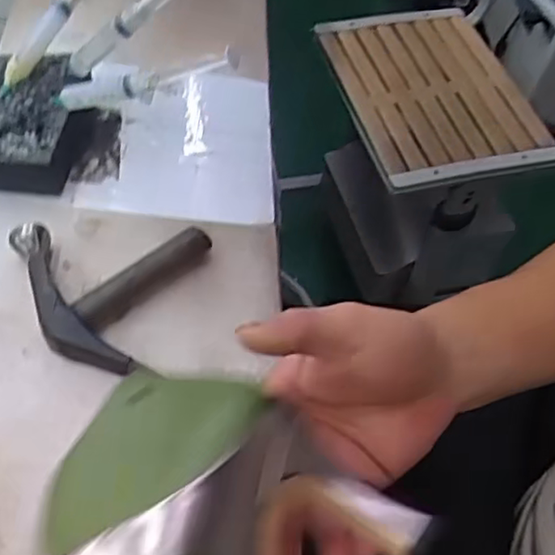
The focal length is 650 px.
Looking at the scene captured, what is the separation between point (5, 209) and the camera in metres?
0.49

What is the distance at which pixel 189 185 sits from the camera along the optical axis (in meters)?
0.53

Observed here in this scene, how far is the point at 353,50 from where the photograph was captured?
43.99 inches

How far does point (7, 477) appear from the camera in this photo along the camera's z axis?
14.77 inches

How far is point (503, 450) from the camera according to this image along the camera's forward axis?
1.781ft

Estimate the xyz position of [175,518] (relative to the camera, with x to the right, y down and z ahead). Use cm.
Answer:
(-3.8, 8.9, 23.1)

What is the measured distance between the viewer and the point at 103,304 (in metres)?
0.42

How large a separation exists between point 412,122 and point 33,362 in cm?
79.0

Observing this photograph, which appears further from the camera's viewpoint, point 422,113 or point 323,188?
point 323,188

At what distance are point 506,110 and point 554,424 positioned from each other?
66.5 centimetres

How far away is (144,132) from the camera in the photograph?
0.56 m

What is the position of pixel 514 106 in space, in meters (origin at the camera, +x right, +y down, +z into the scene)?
(0.368, -0.263, 1.048)

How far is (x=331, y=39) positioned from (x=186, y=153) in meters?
0.67

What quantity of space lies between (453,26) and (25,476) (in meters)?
1.06

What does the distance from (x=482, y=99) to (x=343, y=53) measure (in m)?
0.24

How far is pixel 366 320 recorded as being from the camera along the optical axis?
0.33 m

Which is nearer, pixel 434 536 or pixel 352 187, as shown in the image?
pixel 434 536

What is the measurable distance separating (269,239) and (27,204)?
0.19 meters

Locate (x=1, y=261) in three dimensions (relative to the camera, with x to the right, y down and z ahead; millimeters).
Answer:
(-197, -11, 456)

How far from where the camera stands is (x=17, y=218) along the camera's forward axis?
19.18 inches

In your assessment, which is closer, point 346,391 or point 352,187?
point 346,391

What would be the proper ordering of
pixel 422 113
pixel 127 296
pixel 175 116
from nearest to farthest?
pixel 127 296, pixel 175 116, pixel 422 113

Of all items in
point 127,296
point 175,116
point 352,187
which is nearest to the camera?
point 127,296
